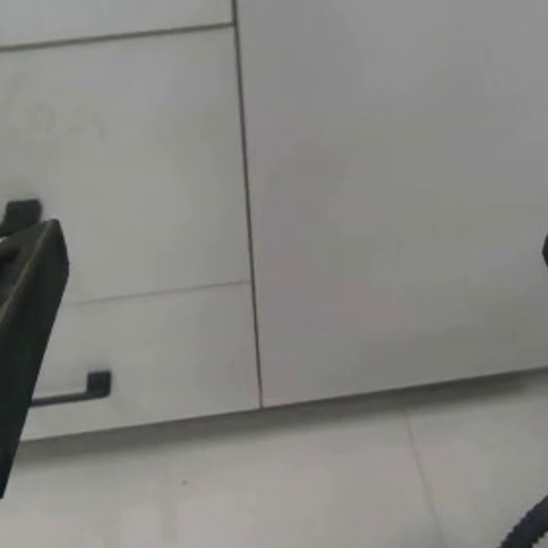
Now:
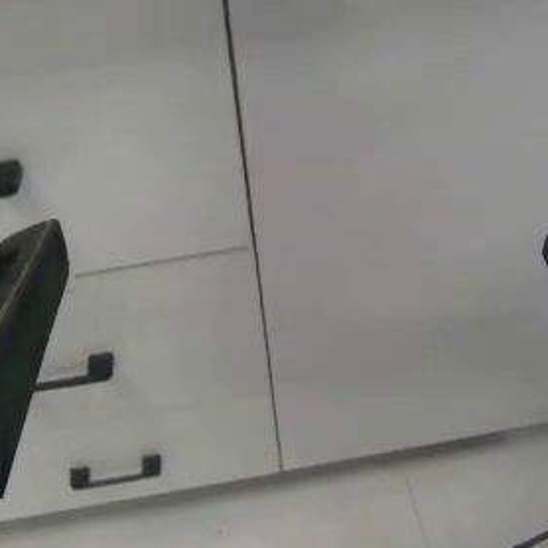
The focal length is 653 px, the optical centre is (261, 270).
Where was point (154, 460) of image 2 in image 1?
[102, 377]
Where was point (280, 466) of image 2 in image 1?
[260, 402]
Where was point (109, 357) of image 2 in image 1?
[35, 208]
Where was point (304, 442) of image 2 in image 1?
[290, 369]
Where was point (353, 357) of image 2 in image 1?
[358, 241]
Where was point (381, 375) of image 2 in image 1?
[390, 274]
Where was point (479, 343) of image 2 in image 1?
[515, 235]
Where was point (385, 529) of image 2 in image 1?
[382, 485]
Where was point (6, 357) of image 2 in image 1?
on the gripper
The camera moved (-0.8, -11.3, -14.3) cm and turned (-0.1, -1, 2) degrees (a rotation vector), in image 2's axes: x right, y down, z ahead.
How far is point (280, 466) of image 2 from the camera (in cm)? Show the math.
In image 1: (260, 402)
Lens distortion: small
With the camera's turn undone = (260, 402) rotated by (0.1, 1, -2) degrees = (276, 401)
Shift in y = 401 - 466 = -65 px
Pixels from centre = 401 - 270 = 131 px
Depth = (focal length * move down - pixels from centre * move ahead) / shift = (653 * (-11.3) - 131 * (-14.3)) / (-65) = (-7378.9 - (-1873.3)) / (-65) = -5505.6 / (-65) = 84.7 cm
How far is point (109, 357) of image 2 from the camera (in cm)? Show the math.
In image 1: (35, 208)
Lens distortion: small
With the camera's turn undone = (35, 208) rotated by (0.1, 1, -2) degrees = (46, 215)
Shift in y = 215 - 357 = -142 px
Pixels from centre = 215 - 270 = -55 px
Depth = (focal length * move down - pixels from centre * move ahead) / shift = (653 * (-11.3) - (-55) * (-14.3)) / (-142) = (-7378.9 - 786.5) / (-142) = -8165.4 / (-142) = 57.5 cm
